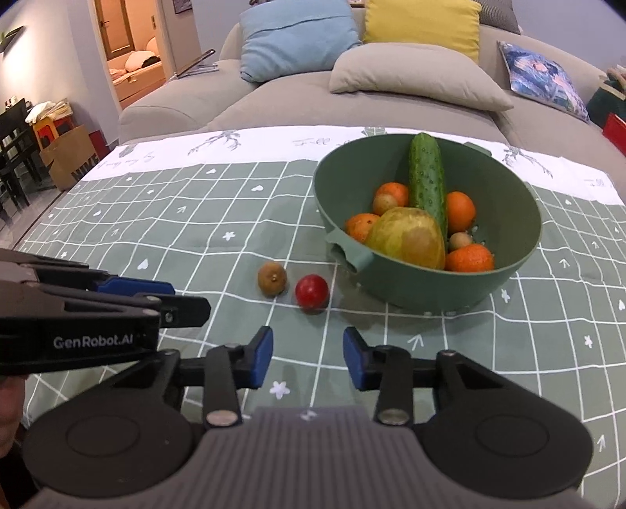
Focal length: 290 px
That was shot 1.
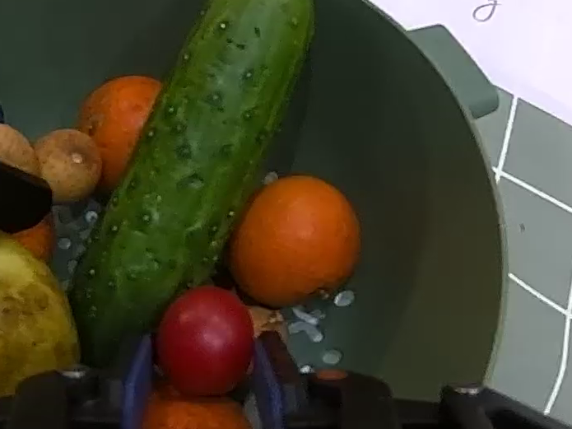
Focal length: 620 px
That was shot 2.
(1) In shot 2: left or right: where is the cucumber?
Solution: Left
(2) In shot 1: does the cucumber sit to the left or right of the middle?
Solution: Right
